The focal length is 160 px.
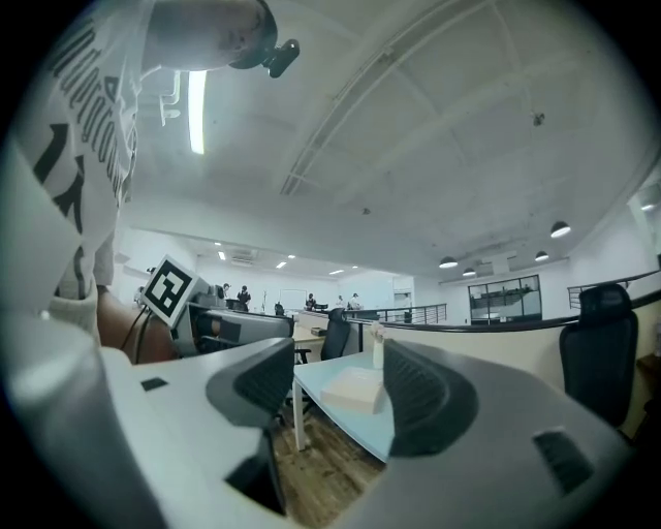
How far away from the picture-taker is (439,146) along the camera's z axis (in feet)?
6.595

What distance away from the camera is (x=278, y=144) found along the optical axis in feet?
6.674

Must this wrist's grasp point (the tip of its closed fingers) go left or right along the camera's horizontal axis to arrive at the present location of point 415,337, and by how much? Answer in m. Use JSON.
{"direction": "right", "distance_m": 0.609}

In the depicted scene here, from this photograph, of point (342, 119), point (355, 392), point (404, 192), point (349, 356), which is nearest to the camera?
point (355, 392)

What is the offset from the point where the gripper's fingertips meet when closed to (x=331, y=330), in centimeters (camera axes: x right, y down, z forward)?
(-5.4, 74.5, 161.1)

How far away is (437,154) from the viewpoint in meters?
2.178

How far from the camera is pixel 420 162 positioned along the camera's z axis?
7.937ft

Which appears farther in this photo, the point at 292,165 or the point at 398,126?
the point at 292,165

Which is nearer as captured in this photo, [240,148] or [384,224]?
[240,148]

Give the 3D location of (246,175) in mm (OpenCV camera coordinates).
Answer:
(-1759, -1695, 2555)

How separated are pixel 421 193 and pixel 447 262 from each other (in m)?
2.060

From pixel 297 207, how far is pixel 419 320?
19.906ft

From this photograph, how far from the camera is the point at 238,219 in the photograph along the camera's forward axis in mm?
2553

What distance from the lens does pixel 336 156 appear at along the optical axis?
241.2 centimetres

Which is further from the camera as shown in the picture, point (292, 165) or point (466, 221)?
point (466, 221)

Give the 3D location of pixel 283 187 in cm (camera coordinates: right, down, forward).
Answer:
(-105.9, -149.0, 285.1)

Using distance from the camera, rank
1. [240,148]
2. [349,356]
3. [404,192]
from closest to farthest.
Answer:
1. [349,356]
2. [240,148]
3. [404,192]

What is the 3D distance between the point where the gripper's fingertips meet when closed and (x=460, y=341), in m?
1.127

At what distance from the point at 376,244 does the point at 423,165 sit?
2342 mm

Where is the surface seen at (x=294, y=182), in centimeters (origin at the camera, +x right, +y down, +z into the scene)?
(-80.2, -153.9, 276.0)

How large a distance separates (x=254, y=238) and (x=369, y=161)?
253.8cm

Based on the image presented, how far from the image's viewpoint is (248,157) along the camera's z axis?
7.172ft

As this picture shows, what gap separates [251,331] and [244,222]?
3073 mm

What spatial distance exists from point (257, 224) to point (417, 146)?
3.196 metres

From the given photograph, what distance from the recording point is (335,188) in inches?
125.85

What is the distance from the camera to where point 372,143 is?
2.147 meters

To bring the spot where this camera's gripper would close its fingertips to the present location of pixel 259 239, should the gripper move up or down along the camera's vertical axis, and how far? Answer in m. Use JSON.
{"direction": "up", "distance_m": 0.477}
